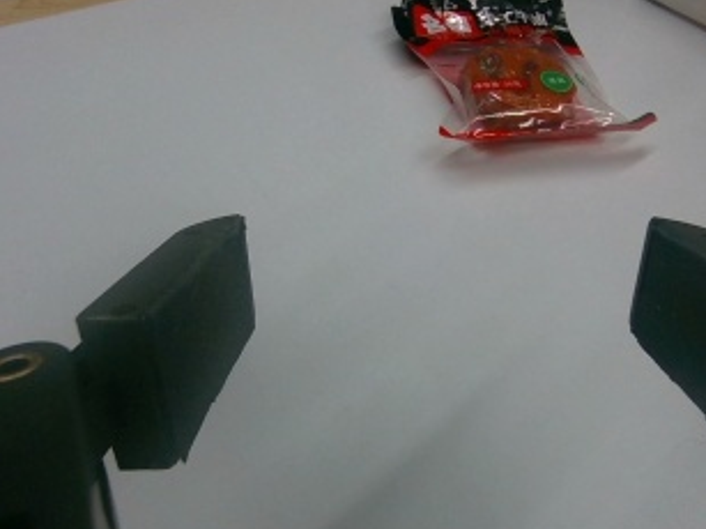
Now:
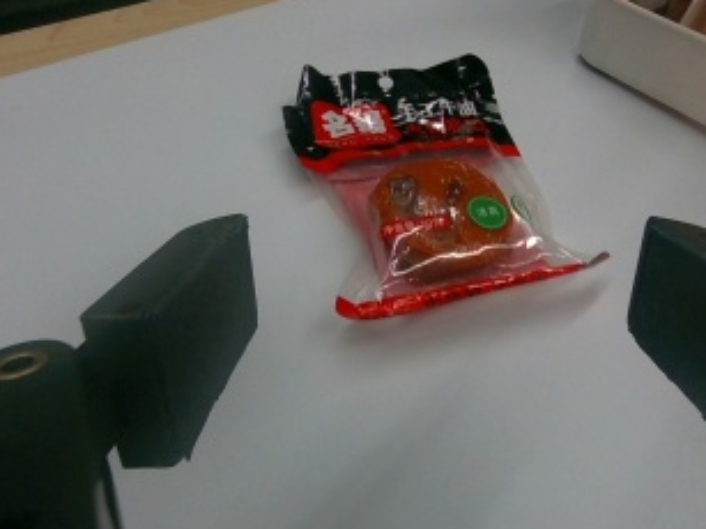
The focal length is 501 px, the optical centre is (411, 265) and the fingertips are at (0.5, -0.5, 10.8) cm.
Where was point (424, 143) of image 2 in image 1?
[504, 40]
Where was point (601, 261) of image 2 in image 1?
[648, 122]
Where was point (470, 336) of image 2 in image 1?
[538, 171]
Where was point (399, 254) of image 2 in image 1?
[486, 103]
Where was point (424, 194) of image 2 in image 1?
[506, 67]
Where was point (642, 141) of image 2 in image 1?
[692, 56]
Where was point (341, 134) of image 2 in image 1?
[436, 31]
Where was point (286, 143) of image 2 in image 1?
[396, 35]
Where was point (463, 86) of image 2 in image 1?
[536, 1]
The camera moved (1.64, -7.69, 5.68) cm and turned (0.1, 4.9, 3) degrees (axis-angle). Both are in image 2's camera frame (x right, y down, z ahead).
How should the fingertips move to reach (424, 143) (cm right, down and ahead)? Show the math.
In image 1: (504, 40)
Lens distortion: small
Corrected for the turn = (504, 40) rotated by (-0.1, -4.9, -3) degrees = (449, 40)
Shift in y = 40 - 143 = -103 px
Pixels from centre = 40 - 265 = -225 px
Depth = (focal length * move down - pixels from centre * move ahead) / shift = (501 * (-7.69) - (-225) * 5.68) / (-103) = (-3852.69 - (-1278)) / (-103) = -2574.69 / (-103) = 25.0 cm
Right of the camera = (x - centre x) * depth / focal length = (424 - 411) * 25.0 / 501 = 0.6 cm
Down from the camera = (y - centre y) * depth / focal length = (143 - 265) * 25.0 / 501 = -6.1 cm
Offset = (right, down, depth) - fingertips = (0.6, -6.1, 25.0) - (0.5, -0.5, 10.8) = (0.1, -5.6, 14.2) cm
Between the fingers? no
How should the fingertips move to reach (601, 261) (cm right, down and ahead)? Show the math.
In image 1: (648, 122)
Lens distortion: small
Corrected for the turn = (648, 122) rotated by (-0.1, -4.9, -3) degrees = (590, 117)
Shift in y = 117 - 261 = -144 px
Pixels from centre = 117 - 265 = -148 px
Depth = (focal length * move down - pixels from centre * move ahead) / shift = (501 * (-7.69) - (-148) * 5.68) / (-144) = (-3852.69 - (-840.64)) / (-144) = -3012.05 / (-144) = 20.9 cm
Right of the camera = (x - centre x) * depth / focal length = (601 - 411) * 20.9 / 501 = 7.9 cm
Down from the camera = (y - centre y) * depth / focal length = (261 - 265) * 20.9 / 501 = -0.2 cm
Offset = (right, down, depth) - fingertips = (7.9, -0.2, 20.9) - (0.5, -0.5, 10.8) = (7.4, 0.3, 10.1) cm
Between the fingers? no
